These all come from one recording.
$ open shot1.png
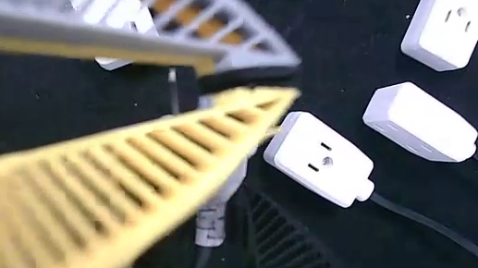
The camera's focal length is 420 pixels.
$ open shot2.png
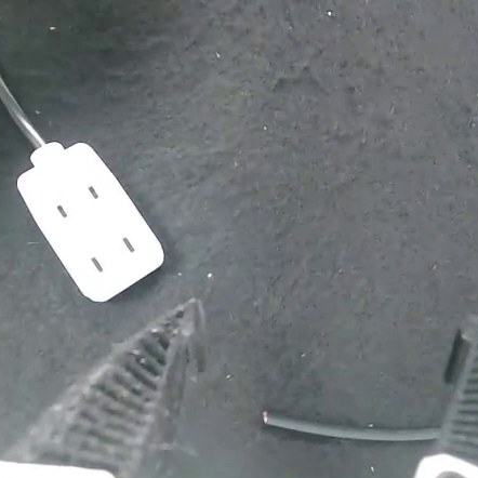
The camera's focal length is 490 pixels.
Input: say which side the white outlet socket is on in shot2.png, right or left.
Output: left
